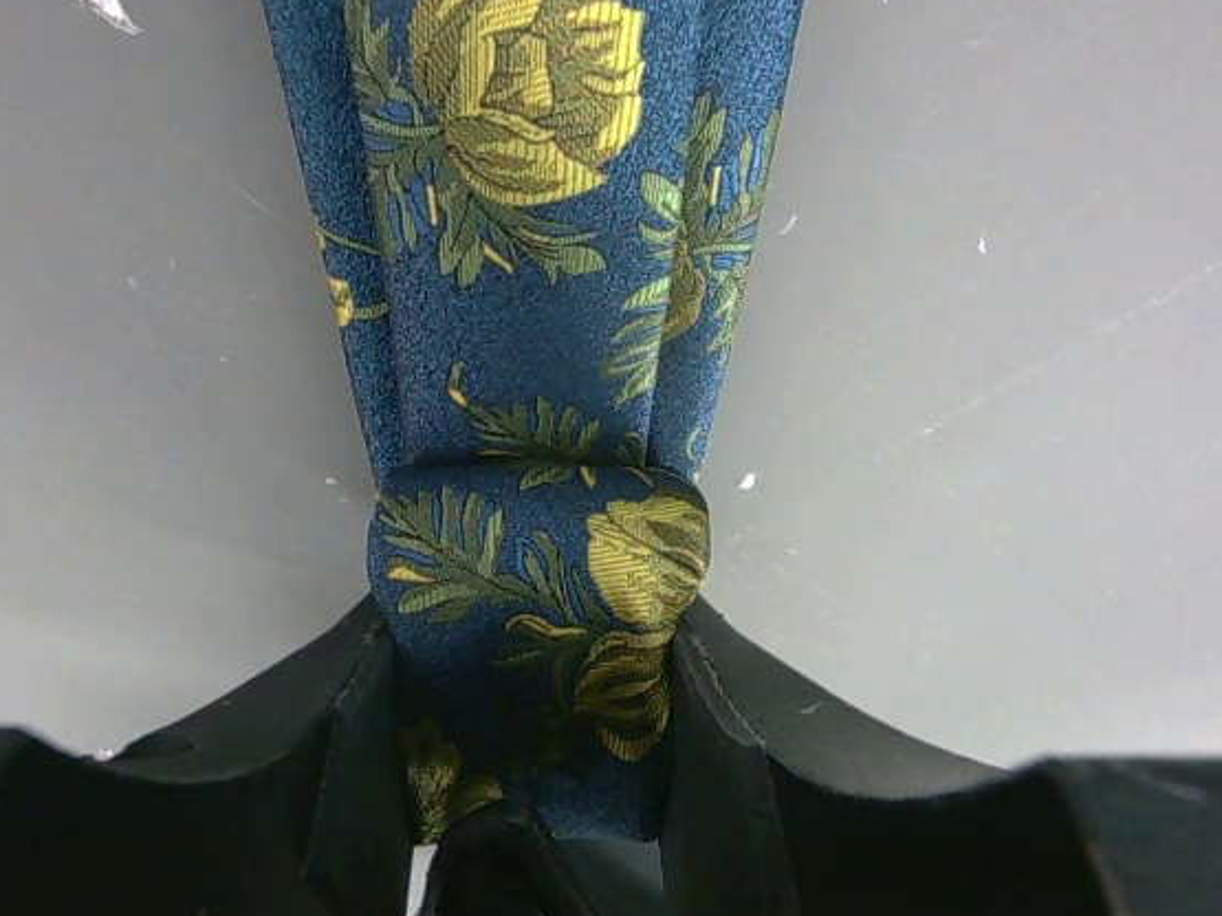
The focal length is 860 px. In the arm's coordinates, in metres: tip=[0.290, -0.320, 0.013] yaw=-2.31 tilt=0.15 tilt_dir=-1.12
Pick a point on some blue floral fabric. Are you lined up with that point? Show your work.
Blue floral fabric: pixel (536, 120)
Going straight down, the gripper lands at: (536, 578)
Gap right in the image ≈ 0.000 m
Gap up in the image ≈ 0.084 m
Image right, in the arm's axes = (cos(yaw), sin(yaw)) = (cos(-2.31), sin(-2.31)) = (-0.674, -0.739)
Image up, in the arm's axes = (-sin(yaw), cos(yaw)) = (0.739, -0.674)
Move = gap right × image right + gap up × image up = 0.000 × (-0.674, -0.739) + 0.084 × (0.739, -0.674) = (0.062, -0.057) m
Target = tip + move = (0.290, -0.320) + (0.062, -0.057) = (0.352, -0.377) m
Distance to move = √(0.062² + (-0.057)²) = 0.084 m
Lined up (within 0.02 m)? 0.084 ≥ 0.02, so no
